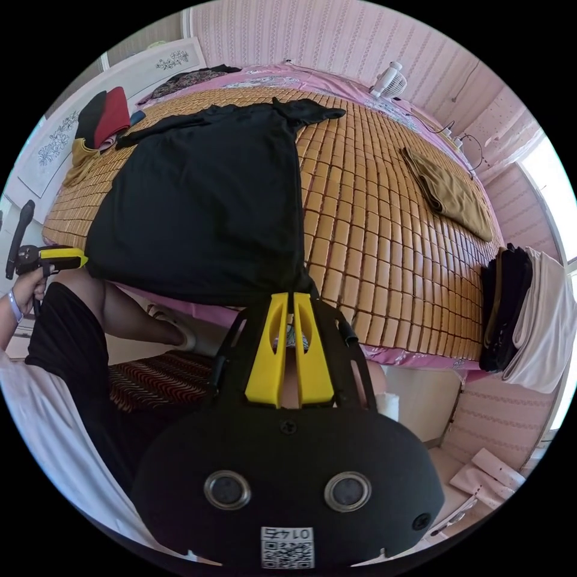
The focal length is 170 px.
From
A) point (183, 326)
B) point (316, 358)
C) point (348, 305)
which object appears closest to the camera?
point (316, 358)

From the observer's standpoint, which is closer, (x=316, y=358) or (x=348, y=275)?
(x=316, y=358)

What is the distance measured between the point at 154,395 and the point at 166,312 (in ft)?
1.524

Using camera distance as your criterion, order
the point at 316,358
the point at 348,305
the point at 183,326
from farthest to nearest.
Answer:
the point at 183,326 → the point at 348,305 → the point at 316,358

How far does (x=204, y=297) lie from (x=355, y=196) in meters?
0.279

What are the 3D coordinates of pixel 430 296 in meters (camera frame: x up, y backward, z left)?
(-0.005, -0.221, -0.233)

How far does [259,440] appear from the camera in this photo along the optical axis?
0.040 metres

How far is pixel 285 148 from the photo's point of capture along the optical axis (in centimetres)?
23.8

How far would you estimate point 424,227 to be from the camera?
0.814ft

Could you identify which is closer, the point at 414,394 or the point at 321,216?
the point at 321,216

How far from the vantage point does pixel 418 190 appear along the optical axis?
0.877 ft

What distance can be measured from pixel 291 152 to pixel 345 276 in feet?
0.784

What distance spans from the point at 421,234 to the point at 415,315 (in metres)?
0.156

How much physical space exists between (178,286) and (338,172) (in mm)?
320

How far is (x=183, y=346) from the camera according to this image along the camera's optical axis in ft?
2.002

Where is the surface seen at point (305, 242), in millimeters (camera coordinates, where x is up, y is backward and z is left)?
(68, -217, -20)

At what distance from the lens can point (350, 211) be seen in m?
0.234

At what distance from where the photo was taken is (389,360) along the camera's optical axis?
0.231 meters

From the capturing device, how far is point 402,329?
206 mm

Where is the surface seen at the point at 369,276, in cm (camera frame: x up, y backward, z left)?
(2.4, -21.7, -10.9)

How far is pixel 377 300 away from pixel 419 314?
83mm

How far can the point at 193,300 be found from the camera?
20.2 centimetres

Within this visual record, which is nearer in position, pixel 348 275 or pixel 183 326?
pixel 348 275
